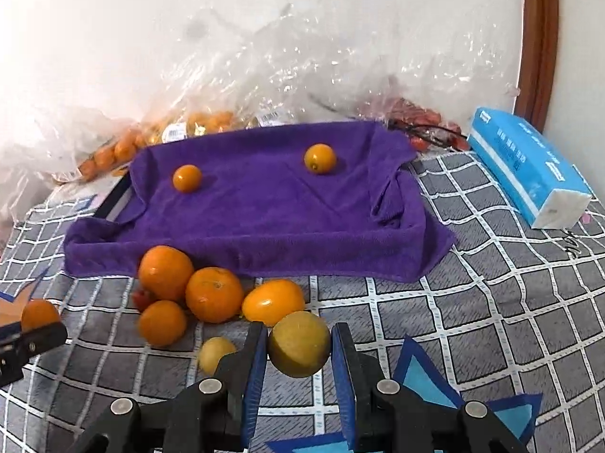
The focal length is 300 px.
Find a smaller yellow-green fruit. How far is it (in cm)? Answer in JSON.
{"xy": [300, 350], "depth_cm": 10.2}
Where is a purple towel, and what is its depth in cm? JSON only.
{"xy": [256, 214], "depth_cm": 28.0}
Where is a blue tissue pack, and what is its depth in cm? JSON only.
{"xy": [528, 173], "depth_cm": 21.4}
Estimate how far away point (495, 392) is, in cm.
13.8
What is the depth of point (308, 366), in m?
0.104
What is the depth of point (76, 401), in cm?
15.7
